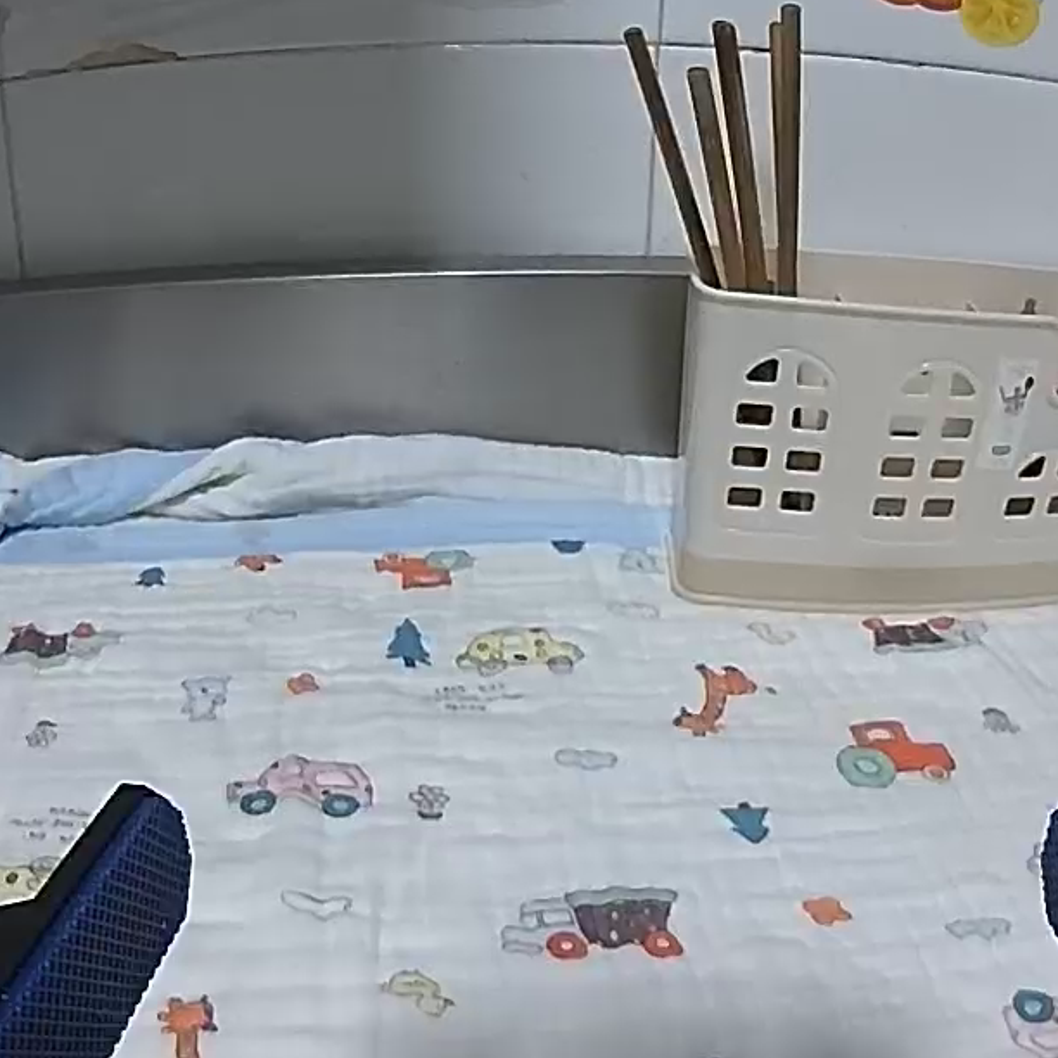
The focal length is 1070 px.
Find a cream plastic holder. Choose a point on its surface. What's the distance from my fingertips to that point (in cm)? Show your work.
Where the fingertips would meet: at (613, 772), depth: about 13.1 cm
Cream plastic holder: at (877, 433), depth: about 42.3 cm
Forward = object depth - fingertip depth = 42.3 - 13.1 = 29.2 cm
Right of the fingertips: about 10.6 cm
Down from the fingertips: about -6.0 cm
Distance = sqrt(forward^2 + right^2 + down^2) = sqrt(29.2^2 + 10.6^2 + (-6.0)^2) = 31.6 cm
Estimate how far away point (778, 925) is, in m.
0.313
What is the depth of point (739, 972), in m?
0.297
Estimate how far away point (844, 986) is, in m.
0.292
